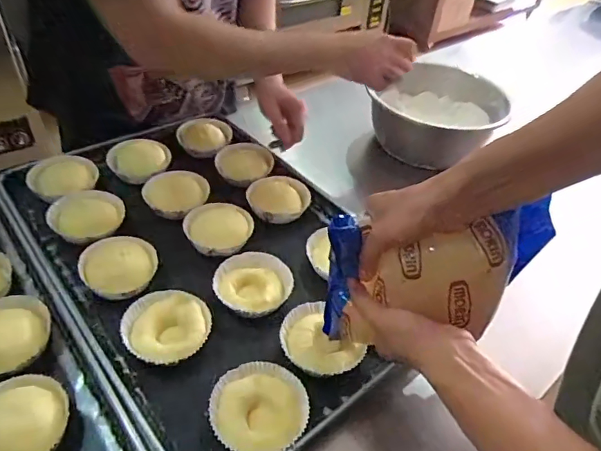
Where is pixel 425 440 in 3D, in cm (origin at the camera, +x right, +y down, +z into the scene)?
(13.5, 23.1, 49.6)

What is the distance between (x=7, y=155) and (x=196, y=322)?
6.458 ft

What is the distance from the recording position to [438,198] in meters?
0.43

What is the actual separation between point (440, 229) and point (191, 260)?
372 millimetres

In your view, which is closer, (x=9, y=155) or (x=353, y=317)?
(x=353, y=317)

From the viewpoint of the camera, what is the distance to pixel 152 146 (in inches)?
30.87

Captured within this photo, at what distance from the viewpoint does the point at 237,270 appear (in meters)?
0.60

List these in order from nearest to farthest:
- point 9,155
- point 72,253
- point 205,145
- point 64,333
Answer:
point 64,333
point 72,253
point 205,145
point 9,155

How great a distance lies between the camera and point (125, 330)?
20.86 inches

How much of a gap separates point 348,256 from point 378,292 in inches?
1.87

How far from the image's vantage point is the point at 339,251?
1.570 ft

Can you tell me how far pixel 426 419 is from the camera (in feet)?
1.66

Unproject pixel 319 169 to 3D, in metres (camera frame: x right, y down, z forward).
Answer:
(0.065, -0.189, 1.549)

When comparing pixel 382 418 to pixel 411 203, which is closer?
pixel 411 203

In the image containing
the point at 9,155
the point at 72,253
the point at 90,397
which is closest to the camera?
the point at 90,397

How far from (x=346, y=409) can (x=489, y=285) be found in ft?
0.64

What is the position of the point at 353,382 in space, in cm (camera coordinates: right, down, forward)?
(6.2, 18.5, 54.1)

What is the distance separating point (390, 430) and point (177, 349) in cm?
25.2

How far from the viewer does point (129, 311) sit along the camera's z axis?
550 millimetres

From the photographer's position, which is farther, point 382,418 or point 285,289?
point 285,289

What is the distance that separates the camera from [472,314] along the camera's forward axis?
1.493ft

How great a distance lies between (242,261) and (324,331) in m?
0.15

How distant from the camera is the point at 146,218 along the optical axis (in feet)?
2.26
